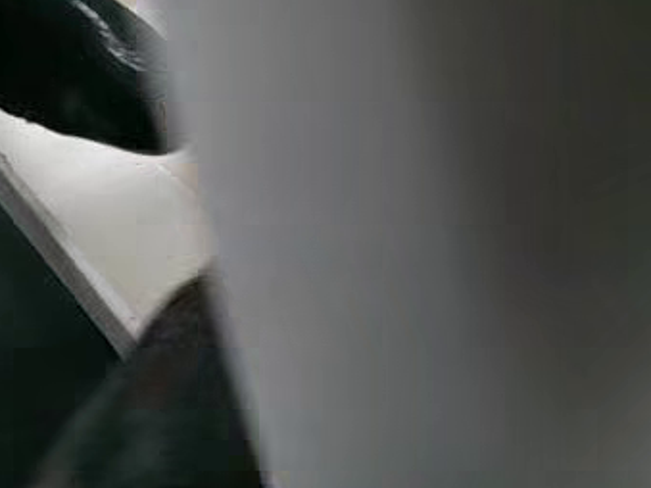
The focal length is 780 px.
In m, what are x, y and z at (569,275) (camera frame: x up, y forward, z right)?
(-0.002, 0.050, 0.016)

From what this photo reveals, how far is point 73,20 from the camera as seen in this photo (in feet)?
0.465

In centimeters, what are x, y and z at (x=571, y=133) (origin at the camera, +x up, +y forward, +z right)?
(0.7, 4.6, 1.5)

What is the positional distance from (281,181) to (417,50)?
14mm

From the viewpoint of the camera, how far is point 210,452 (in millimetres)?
63

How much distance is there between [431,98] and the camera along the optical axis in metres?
0.047

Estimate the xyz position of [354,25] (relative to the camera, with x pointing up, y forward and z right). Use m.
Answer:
(0.013, 0.046, 0.002)

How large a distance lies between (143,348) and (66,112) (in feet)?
0.285

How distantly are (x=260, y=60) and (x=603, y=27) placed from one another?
0.022m

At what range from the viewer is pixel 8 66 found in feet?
0.484

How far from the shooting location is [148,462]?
0.062 metres

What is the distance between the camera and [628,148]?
4.6 centimetres

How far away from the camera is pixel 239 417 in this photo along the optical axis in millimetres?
65

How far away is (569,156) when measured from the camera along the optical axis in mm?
47

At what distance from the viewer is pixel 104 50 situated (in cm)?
14.3
